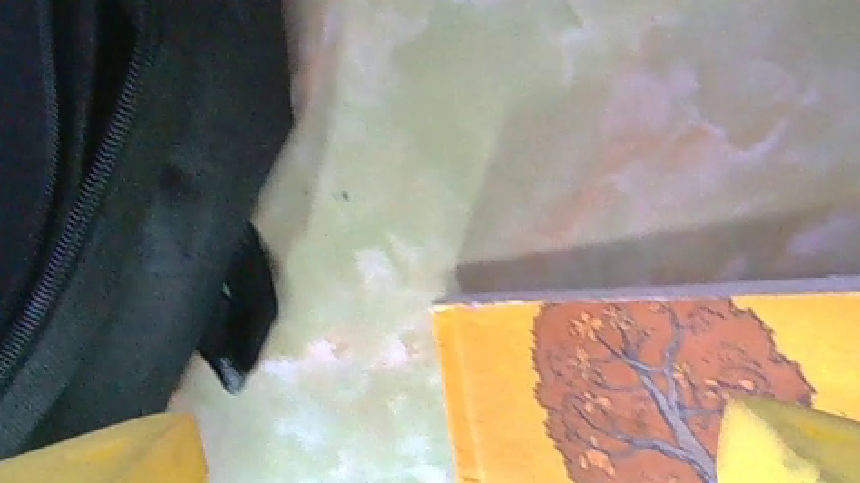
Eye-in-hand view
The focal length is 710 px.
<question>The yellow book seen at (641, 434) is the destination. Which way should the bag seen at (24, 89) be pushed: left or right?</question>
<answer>Right</answer>
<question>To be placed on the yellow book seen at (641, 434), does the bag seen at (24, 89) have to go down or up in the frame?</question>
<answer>Down</answer>
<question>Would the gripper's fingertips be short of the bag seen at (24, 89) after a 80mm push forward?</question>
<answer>Yep</answer>
